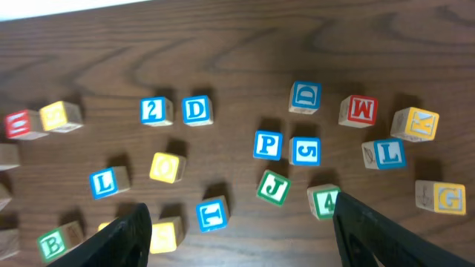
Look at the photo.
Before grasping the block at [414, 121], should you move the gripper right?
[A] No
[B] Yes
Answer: B
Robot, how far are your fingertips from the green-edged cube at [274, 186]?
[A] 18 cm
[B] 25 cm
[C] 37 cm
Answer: A
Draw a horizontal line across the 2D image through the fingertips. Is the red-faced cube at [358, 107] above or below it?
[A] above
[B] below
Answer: A
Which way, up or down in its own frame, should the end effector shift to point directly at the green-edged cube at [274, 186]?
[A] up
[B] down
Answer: B
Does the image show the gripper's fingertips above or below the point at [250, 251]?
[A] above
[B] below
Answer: A
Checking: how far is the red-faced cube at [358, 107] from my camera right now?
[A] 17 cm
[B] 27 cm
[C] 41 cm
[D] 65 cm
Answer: B
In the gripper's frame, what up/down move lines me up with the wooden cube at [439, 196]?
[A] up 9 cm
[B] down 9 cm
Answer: B
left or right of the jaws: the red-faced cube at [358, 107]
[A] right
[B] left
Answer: A
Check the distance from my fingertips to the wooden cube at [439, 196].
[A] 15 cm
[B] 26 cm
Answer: B
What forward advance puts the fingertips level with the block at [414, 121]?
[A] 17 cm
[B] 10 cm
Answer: A
